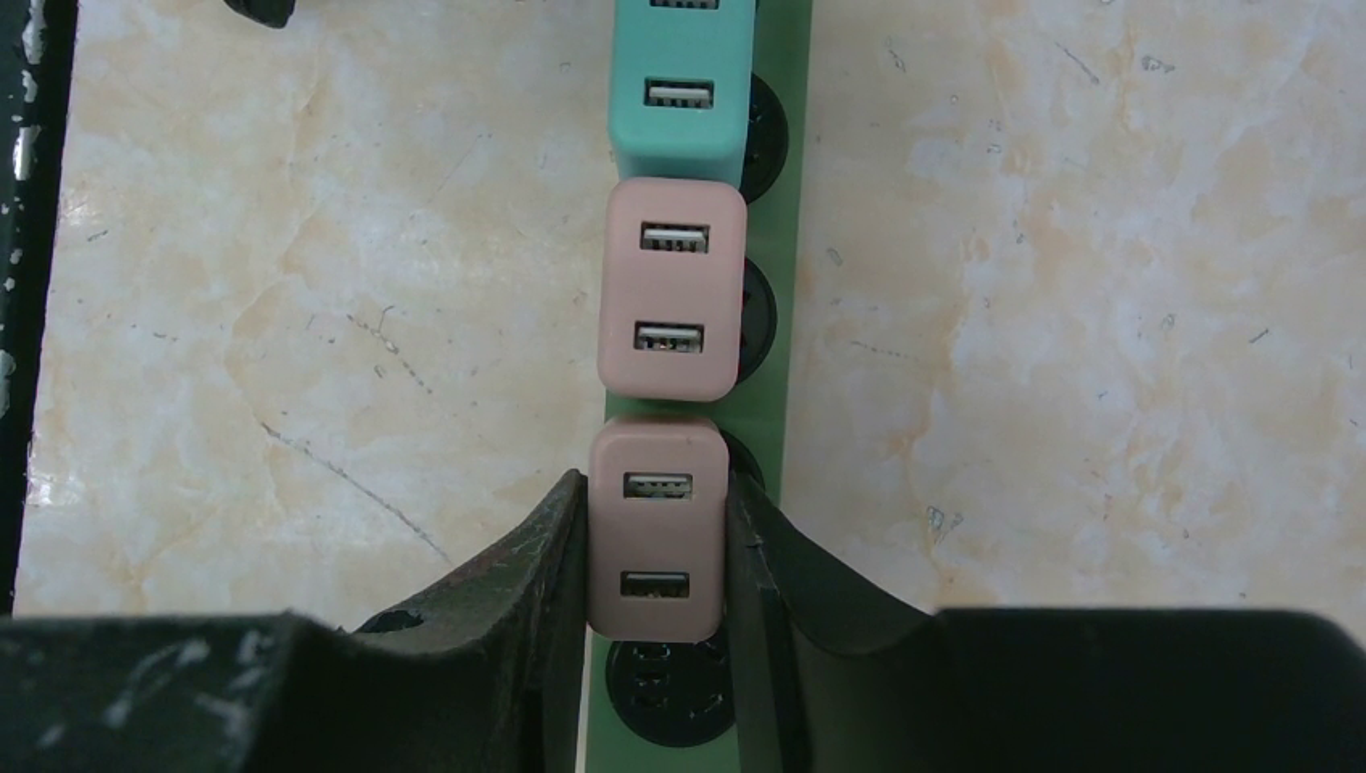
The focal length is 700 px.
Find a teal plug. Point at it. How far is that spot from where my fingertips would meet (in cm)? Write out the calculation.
Where the fingertips would meet: at (664, 487), depth ≈ 14.9 cm
Teal plug: at (680, 39), depth ≈ 12.5 cm
Ahead = object depth − fingertip depth = 12.5 − 14.9 = -2.4 cm
Right of the fingertips ≈ 0.3 cm
Down from the fingertips ≈ -8.4 cm
Total distance = √(ahead² + right² + down²) = √((-2.4)² + 0.3² + (-8.4)²) = 8.7 cm
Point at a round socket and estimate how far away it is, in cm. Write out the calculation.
Position in the image: (765, 144)
Opposite edges: (761, 195), (772, 91)
Size in the image = √((772 − 761)² + (195 − 91)²) = 105 px
Actual size ≈ 2.6 cm
Distance from the camera = focal length × actual size ÷ size in the image = 700 × 2.6 ÷ 105 = 17.3 cm
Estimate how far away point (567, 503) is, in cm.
12.1
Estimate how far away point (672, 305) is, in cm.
12.5
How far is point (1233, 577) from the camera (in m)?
0.22
